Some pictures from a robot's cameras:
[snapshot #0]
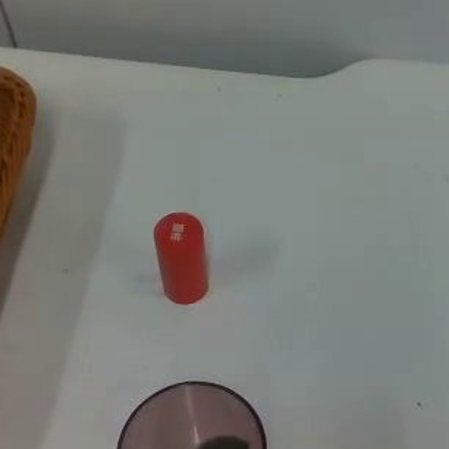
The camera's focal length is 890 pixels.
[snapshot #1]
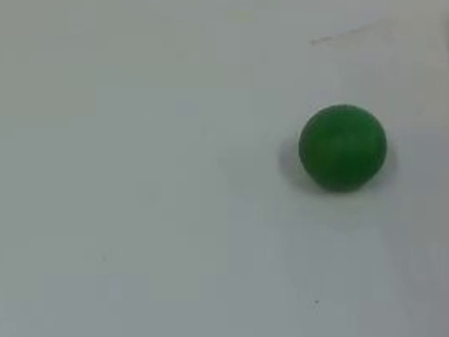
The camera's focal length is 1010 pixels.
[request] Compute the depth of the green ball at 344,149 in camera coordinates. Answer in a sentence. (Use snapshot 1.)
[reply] Measured from the camera, the green ball at 344,149 is 505 mm away.
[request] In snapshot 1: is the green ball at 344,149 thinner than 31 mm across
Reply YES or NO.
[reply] NO
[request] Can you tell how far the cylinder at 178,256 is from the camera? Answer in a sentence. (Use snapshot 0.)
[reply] The distance between the lens and the cylinder at 178,256 is 523 mm.
